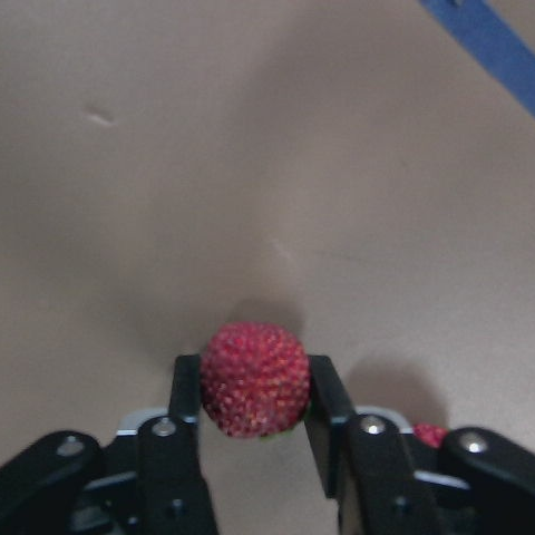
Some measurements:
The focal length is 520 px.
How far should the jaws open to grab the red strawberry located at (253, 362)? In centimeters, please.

2.9 cm

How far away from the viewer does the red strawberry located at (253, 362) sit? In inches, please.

5.2 in

